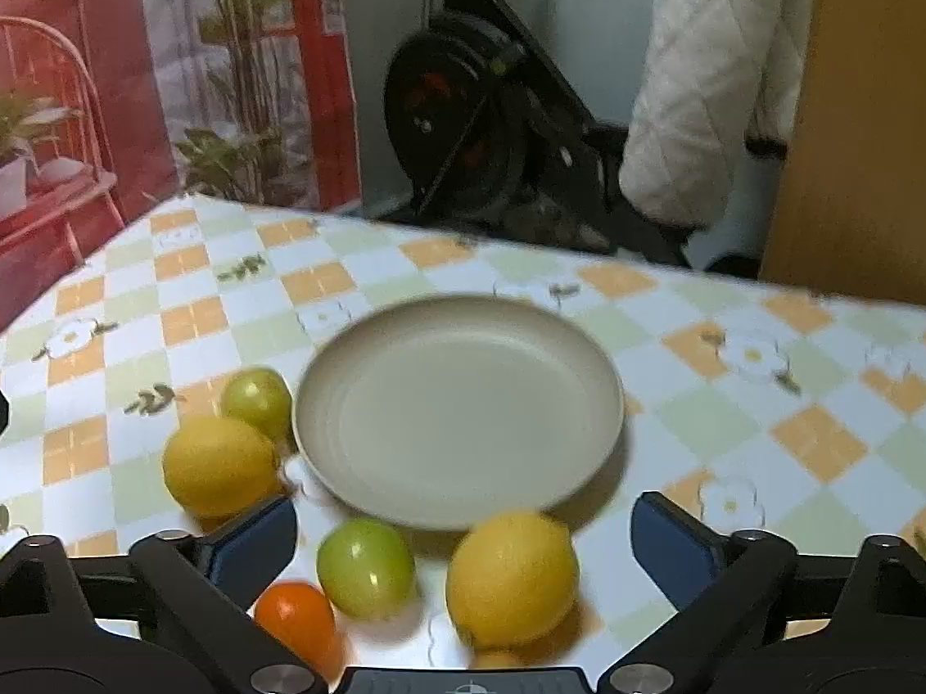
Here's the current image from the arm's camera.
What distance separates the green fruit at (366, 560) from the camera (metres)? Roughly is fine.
0.26 metres.
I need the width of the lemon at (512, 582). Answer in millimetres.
58 millimetres.
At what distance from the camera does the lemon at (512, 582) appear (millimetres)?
241 millimetres.
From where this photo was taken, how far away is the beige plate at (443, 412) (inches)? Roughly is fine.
15 inches.
